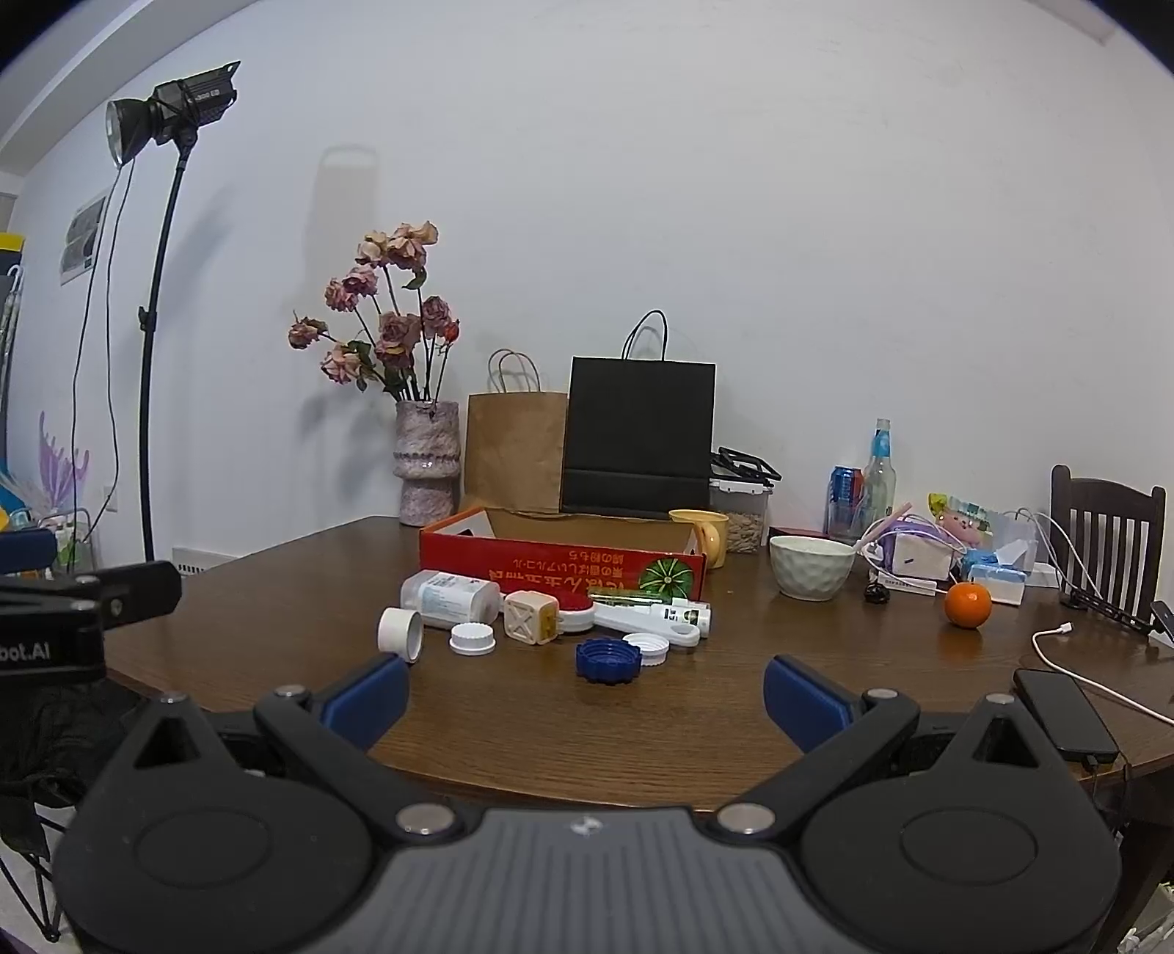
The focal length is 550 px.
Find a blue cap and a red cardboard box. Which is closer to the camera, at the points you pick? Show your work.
Blue cap: pixel (601, 660), depth ~ 42.7 cm
Red cardboard box: pixel (552, 555), depth ~ 60.2 cm
Depths: 42.7 < 60.2
Closer: blue cap
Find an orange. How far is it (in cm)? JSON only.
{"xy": [968, 601], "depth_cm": 55.0}
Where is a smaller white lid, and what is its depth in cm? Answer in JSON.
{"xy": [654, 647], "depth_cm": 46.5}
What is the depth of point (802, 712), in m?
0.110
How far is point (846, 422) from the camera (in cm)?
97.5
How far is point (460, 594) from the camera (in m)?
0.505
